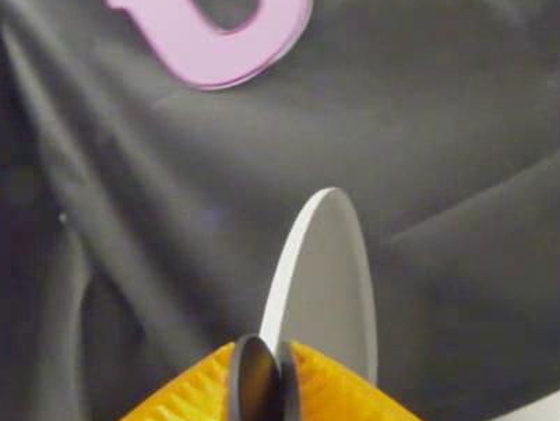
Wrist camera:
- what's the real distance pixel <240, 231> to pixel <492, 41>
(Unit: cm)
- Around 53.3cm.
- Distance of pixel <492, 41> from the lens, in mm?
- Around 559mm.
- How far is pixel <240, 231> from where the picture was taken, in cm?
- Around 76.5cm.
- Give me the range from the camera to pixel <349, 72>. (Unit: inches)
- Around 25.2in.
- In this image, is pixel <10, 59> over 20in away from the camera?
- Yep.
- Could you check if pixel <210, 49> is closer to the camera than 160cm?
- Yep.
